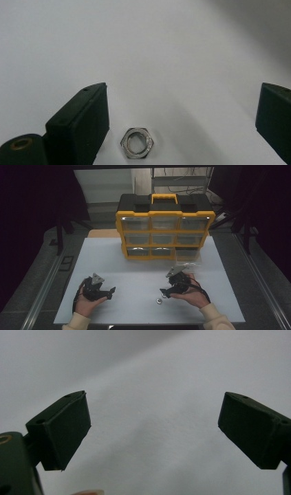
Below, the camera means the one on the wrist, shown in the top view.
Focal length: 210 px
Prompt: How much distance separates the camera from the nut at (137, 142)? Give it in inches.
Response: ~6.0 inches

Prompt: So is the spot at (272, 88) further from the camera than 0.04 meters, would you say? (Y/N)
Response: Y

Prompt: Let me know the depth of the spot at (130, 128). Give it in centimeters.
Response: ~14.6 centimeters

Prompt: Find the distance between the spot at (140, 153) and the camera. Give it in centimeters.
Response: ~13.9 centimeters

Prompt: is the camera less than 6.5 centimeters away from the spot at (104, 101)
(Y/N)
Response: N

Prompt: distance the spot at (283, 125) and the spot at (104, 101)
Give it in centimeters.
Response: ~7.7 centimeters

